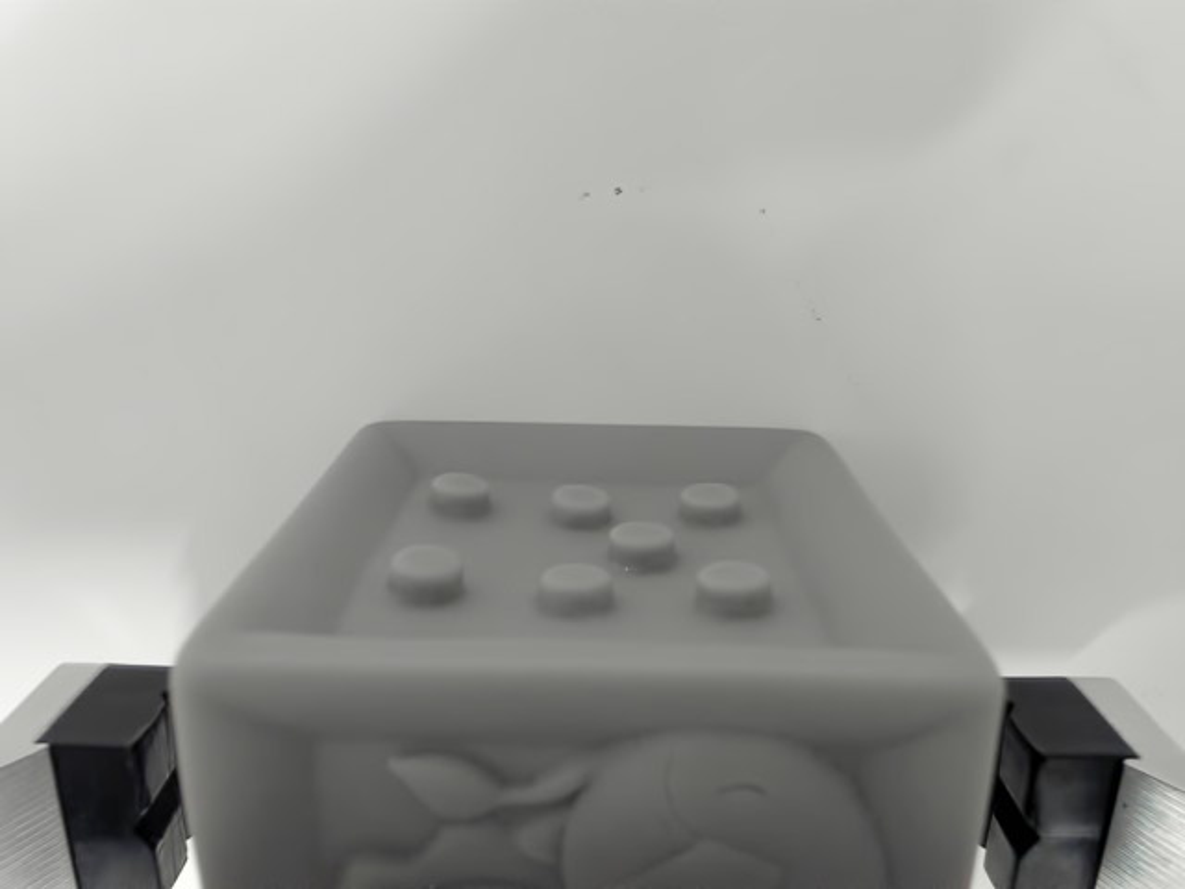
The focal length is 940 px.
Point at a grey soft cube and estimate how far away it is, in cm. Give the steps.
Location: (528, 656)
Opposite edges: (180, 655), (987, 655)
Size in pixels = 987 - 180 = 807 px
True size ~ 5.4 cm
Depth = focal length * true size / size in pixels = 940 * 5.4 / 807 = 6.3 cm
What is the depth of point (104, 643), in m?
0.116
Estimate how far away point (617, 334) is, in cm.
10.3
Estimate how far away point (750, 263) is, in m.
0.101
